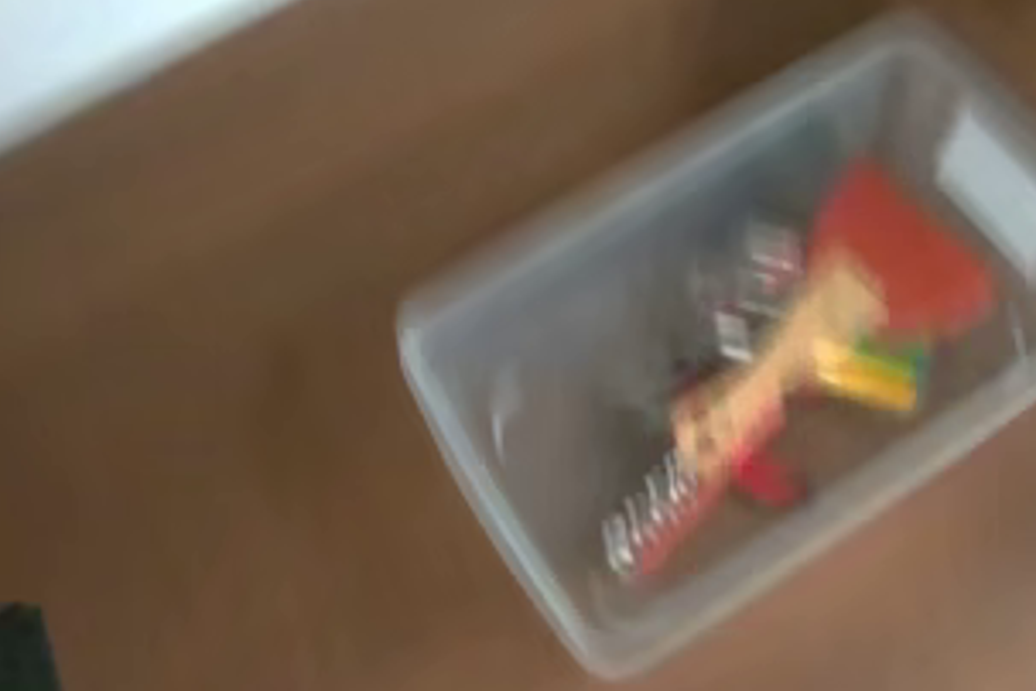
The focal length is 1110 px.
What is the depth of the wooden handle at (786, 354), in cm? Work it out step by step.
True size ~ 13.2 cm
Edge pixels: (680, 461), (866, 275)
Apparent size = sqrt((866 - 680)**2 + (461 - 275)**2) = 263 px
Distance = focal length * true size / apparent size = 1110 * 13.2 / 263 = 55.7 cm
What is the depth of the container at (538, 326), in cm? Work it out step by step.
True size ~ 21.2 cm
Edge pixels: (660, 148), (890, 504)
Apparent size = sqrt((890 - 660)**2 + (504 - 148)**2) = 424 px
Distance = focal length * true size / apparent size = 1110 * 21.2 / 424 = 55.5 cm
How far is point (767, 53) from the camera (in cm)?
69.1
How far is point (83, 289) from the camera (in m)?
0.657
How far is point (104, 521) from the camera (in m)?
0.594
